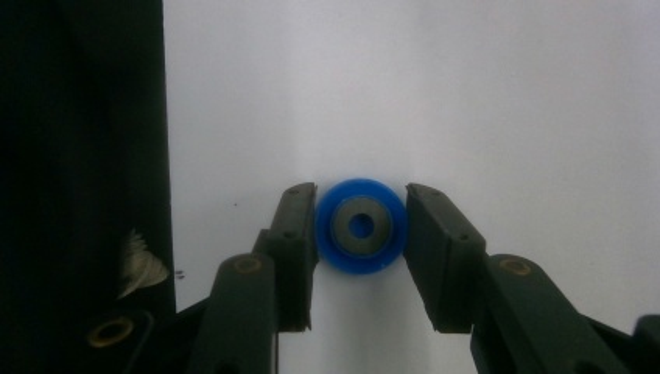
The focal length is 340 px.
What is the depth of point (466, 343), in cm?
11.0
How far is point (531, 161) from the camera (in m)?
0.11
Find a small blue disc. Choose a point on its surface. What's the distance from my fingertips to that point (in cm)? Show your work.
Where the fingertips would meet: at (356, 206), depth ≈ 11.2 cm
Small blue disc: at (360, 209), depth ≈ 8.8 cm
Forward = object depth − fingertip depth = 8.8 − 11.2 = -2.4 cm
Right of the fingertips ≈ -0.1 cm
Down from the fingertips ≈ -0.1 cm
Distance = √(forward² + right² + down²) = √((-2.4)² + (-0.1)² + (-0.1)²) = 2.4 cm
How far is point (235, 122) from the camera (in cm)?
11.5
